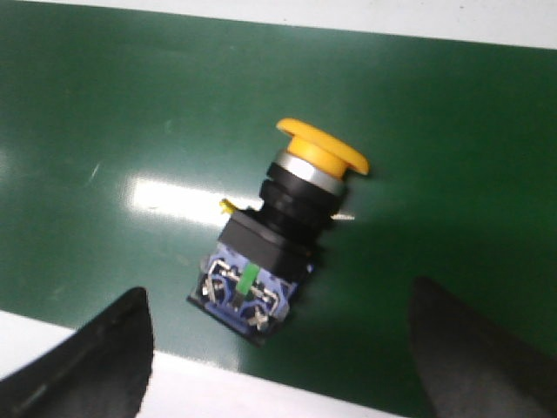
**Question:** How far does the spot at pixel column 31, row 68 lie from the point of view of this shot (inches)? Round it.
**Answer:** 8 in

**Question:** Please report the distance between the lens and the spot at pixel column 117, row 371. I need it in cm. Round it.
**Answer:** 9 cm

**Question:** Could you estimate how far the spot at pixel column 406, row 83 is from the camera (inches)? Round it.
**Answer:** 7 in

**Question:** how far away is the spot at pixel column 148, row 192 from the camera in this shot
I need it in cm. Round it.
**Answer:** 19 cm

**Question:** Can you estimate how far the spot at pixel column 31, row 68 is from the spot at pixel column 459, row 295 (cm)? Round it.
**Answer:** 22 cm

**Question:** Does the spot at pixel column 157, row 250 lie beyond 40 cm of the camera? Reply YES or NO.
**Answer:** NO

